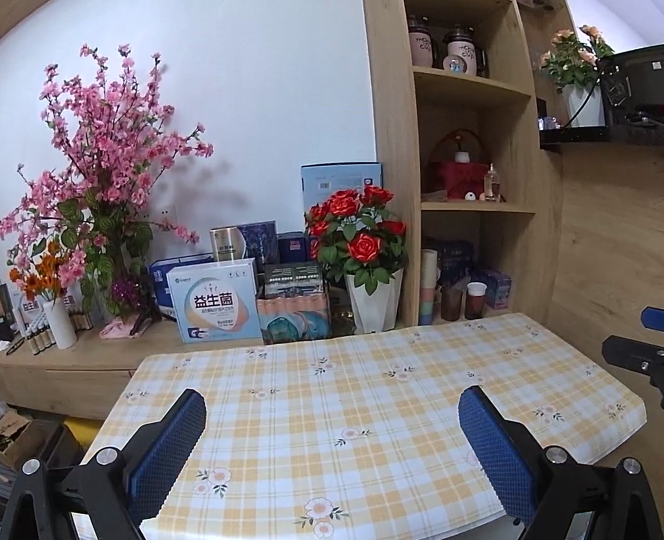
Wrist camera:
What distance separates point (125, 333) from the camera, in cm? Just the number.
96.4
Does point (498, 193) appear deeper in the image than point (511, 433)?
yep
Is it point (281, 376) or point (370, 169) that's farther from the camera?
point (370, 169)
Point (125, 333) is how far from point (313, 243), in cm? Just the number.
76.7
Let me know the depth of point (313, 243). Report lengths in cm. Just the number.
102.9
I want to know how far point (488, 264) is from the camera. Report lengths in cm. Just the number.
113.7
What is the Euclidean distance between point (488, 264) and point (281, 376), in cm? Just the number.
90.3
